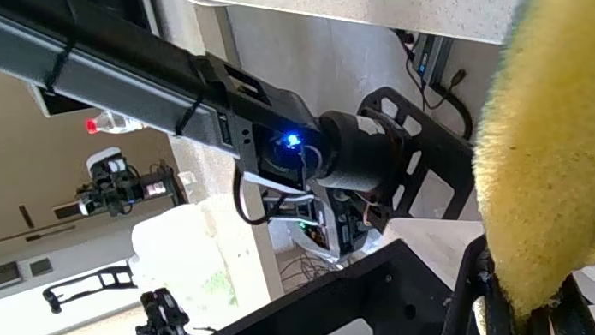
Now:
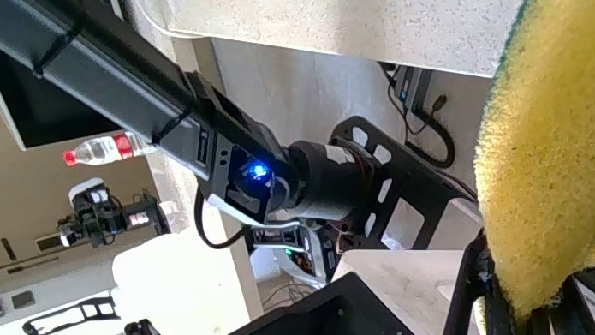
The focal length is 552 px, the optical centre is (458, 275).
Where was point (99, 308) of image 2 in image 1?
[117, 277]
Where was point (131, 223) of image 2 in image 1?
[148, 193]
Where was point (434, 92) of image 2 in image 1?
[453, 66]
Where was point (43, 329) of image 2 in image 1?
[62, 296]
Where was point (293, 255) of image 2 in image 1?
[307, 229]
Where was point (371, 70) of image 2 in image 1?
[389, 42]
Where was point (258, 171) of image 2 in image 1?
[292, 140]
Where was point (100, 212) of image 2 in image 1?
[118, 182]
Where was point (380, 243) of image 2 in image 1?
[408, 215]
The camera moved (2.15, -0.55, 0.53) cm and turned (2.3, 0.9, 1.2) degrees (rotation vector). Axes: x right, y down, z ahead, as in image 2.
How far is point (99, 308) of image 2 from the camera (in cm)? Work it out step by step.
In image 1: (117, 277)
Lens distortion: small
Without the rotation = (117, 277) rotated by (-2.3, -0.9, -1.2) degrees = (105, 307)
Shift in x = 105 - 99 = 6 px, too small to triangulate
Depth by eye ≈ 223.3 cm
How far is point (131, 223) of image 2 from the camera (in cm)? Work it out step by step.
In image 1: (148, 193)
Lens distortion: small
Without the rotation = (148, 193) rotated by (-2.3, -0.9, -1.2) degrees = (137, 222)
Shift in x = 137 - 131 = 6 px, too small to triangulate
Depth by eye ≈ 206.0 cm
